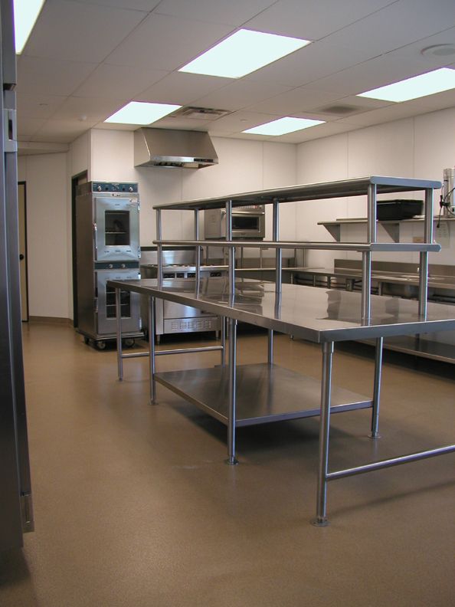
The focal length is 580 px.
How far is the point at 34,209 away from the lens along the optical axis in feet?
26.7

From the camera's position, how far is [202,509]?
2.58 meters

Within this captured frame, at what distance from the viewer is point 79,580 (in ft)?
6.70

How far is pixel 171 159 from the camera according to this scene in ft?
21.1

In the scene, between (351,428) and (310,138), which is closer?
(351,428)

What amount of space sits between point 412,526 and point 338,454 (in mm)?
817

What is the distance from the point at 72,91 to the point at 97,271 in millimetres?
1909

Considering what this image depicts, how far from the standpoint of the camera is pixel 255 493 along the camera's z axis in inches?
108

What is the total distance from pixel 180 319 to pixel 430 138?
10.6 feet

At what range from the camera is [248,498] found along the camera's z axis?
2688mm

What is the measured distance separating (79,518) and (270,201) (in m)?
2.25

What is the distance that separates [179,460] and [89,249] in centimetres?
373

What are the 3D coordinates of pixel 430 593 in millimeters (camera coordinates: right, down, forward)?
(678, 970, 1957)

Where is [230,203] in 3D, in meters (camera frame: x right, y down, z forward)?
(0.02, -0.60, 3.48)

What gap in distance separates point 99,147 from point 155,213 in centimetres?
99

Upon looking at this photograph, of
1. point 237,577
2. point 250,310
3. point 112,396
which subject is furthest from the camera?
point 112,396

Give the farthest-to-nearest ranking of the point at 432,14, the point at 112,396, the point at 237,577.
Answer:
the point at 112,396
the point at 432,14
the point at 237,577

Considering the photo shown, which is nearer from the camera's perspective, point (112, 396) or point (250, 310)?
point (250, 310)

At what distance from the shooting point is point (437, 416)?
3918 millimetres

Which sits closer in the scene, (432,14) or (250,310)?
(250,310)

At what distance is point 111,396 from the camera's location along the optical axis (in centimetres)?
440

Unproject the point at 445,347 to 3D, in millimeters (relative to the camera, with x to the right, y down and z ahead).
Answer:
(1920, 388, 5152)

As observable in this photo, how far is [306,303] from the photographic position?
311 cm
